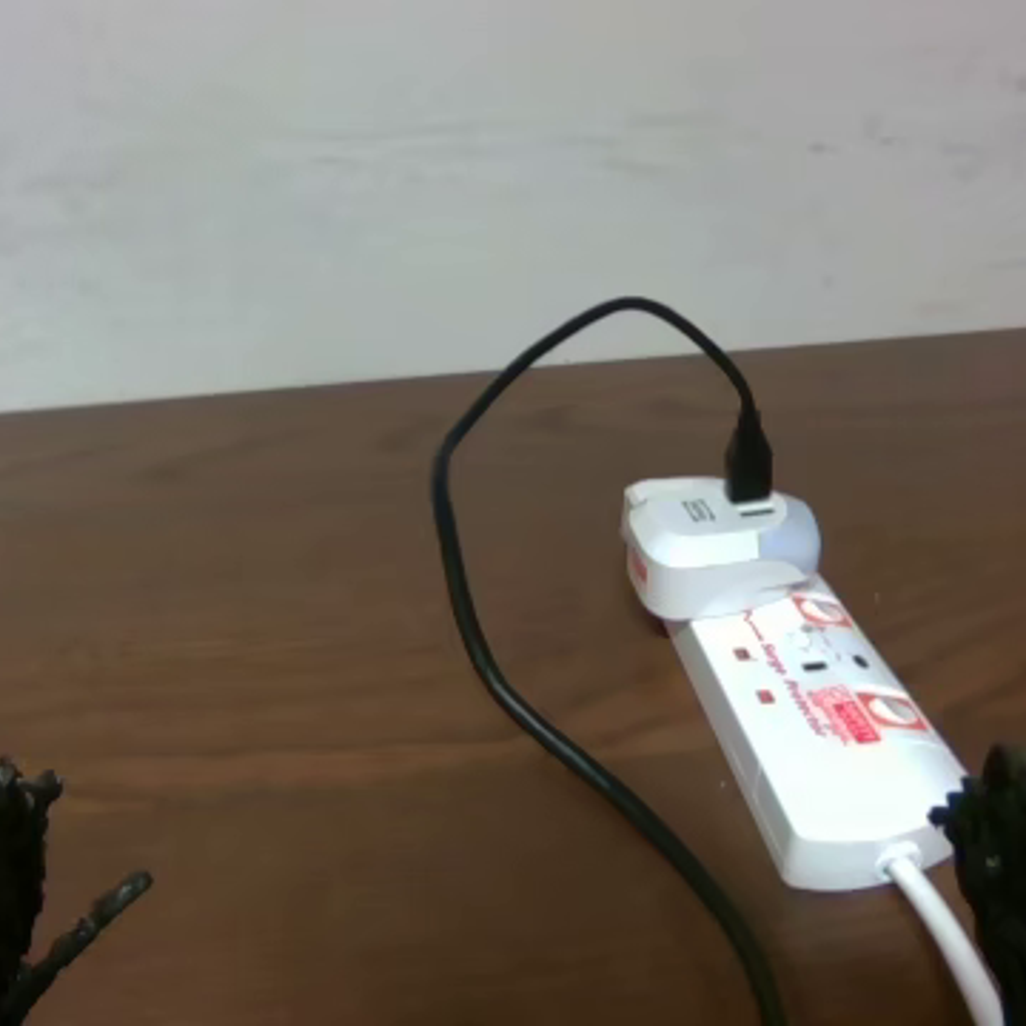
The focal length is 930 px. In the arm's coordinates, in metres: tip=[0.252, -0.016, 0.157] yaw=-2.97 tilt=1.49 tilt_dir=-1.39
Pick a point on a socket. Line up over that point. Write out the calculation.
Socket: at (807, 713)
Where the gripper would land: below the picture
Gap right in the picture ≈ 0.099 m
Gap up in the picture ≈ 0.170 m
Picture right, in the arm's axes = (cos(yaw), sin(yaw)) = (cos(-2.97), sin(-2.97)) = (-0.985, -0.171)
Picture up, in the arm's axes = (-sin(yaw), cos(yaw)) = (0.171, -0.985)
Move = gap right × picture right + gap up × picture up = 0.099 × (-0.985, -0.171) + 0.170 × (0.171, -0.985) = (-0.068, -0.184) m
Goal = tip + move = (0.252, -0.016) + (-0.068, -0.184) = (0.184, -0.200) m
Length of the move = √((-0.068)² + (-0.184)²) = 0.196 m
Lined up to begin with (within 0.02 m)? 0.196 ≥ 0.02, so no
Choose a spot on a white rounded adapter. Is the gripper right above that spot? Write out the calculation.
White rounded adapter: at (716, 542)
Where the gripper would land: below the picture
Gap right in the picture ≈ 0.079 m
Gap up in the picture ≈ 0.229 m
Picture right, in the arm's axes = (cos(yaw), sin(yaw)) = (cos(-2.97), sin(-2.97)) = (-0.985, -0.171)
Picture up, in the arm's axes = (-sin(yaw), cos(yaw)) = (0.171, -0.985)
Move = gap right × picture right + gap up × picture up = 0.079 × (-0.985, -0.171) + 0.229 × (0.171, -0.985) = (-0.039, -0.239) m
Goal = tip + move = (0.252, -0.016) + (-0.039, -0.239) = (0.213, -0.255) m
Length of the move = √((-0.039)² + (-0.239)²) = 0.242 m
Lined up (within 0.02 m)? 0.242 ≥ 0.02, so no
